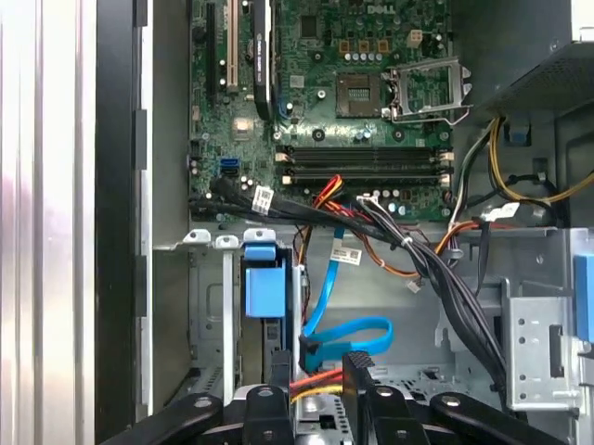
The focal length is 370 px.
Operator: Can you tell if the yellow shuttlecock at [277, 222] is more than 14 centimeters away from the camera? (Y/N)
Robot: This image doesn't seem to have a yellow shuttlecock in it.
